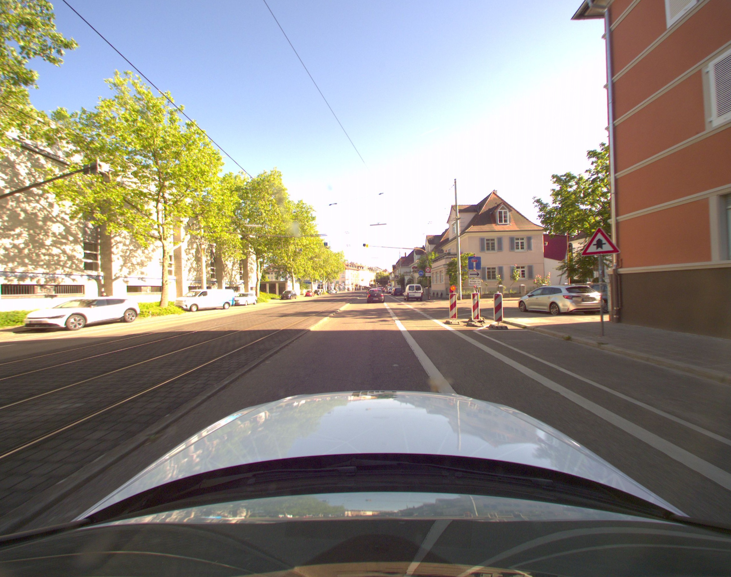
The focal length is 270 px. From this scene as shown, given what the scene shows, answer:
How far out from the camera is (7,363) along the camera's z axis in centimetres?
599

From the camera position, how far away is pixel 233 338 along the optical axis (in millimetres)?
8115

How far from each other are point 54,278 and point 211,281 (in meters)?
17.0

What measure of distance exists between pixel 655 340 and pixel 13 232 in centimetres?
2904

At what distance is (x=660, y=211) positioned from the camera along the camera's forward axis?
25.2 feet

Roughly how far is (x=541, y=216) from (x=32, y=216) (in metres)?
31.4

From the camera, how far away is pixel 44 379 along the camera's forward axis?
458 centimetres

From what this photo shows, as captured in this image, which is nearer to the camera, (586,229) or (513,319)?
(513,319)

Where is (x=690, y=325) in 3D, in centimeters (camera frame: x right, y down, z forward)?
(821, 99, 703)

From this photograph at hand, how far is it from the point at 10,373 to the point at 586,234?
22.6 m

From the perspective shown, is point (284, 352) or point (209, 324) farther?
point (209, 324)

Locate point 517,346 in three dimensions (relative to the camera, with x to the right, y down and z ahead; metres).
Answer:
(3.73, 1.49, 6.94)

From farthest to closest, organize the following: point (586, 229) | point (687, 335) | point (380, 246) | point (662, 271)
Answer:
point (380, 246) > point (586, 229) > point (662, 271) > point (687, 335)

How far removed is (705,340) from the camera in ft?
20.6

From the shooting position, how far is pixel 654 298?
25.8 feet

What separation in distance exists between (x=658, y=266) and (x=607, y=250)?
6.05 ft

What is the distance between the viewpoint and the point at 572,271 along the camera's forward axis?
680 inches

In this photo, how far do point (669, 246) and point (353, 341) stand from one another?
9.06 metres

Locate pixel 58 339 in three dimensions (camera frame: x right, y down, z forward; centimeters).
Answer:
(-1160, 192, 1017)

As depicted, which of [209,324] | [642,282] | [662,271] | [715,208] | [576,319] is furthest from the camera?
[209,324]

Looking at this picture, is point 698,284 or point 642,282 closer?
point 698,284

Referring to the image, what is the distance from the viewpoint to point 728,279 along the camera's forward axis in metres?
6.24

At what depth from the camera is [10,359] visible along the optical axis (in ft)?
20.3
